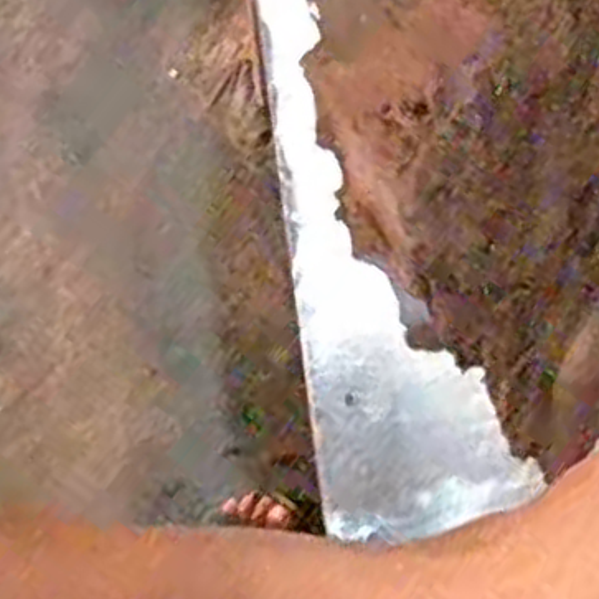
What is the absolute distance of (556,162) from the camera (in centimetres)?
59.8

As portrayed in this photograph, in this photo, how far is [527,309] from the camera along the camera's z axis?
0.603 meters

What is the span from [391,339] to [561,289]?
9.7cm

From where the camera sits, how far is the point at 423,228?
0.590 metres

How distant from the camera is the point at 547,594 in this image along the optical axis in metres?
0.252

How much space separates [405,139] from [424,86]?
0.100 ft

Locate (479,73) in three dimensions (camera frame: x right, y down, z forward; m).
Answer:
(0.095, -0.119, 0.576)

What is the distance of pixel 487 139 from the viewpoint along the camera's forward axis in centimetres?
58.0

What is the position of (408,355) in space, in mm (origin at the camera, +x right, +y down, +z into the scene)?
(60, 30, 613)

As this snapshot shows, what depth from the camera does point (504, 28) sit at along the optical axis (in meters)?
0.582

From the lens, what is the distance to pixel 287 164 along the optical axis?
666 mm

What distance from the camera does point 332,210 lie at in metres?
0.651

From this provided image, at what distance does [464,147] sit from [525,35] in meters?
0.072

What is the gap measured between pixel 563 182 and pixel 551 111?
1.57 inches

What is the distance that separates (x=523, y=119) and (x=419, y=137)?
5.8 cm

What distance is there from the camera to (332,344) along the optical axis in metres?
0.616

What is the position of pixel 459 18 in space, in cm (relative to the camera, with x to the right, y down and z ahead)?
(9.0, -15.8, 61.3)
